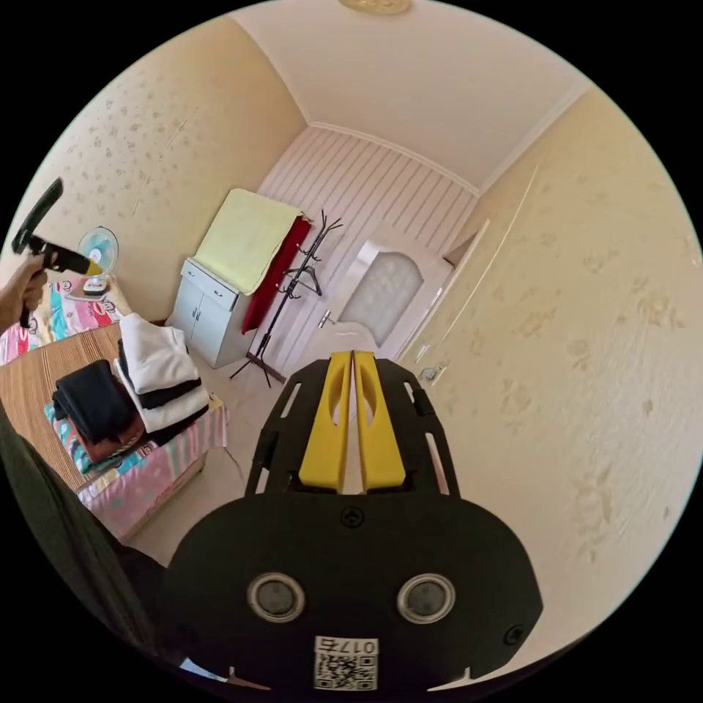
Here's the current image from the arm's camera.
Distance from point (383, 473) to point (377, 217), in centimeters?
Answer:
approx. 258.8 cm
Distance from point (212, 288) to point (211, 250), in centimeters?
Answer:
approx. 53.6 cm
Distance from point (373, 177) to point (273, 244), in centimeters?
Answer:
approx. 144.9 cm
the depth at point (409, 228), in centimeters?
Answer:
approx. 201.5 cm
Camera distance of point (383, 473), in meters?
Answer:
approx. 0.061 m
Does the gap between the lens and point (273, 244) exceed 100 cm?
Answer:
yes
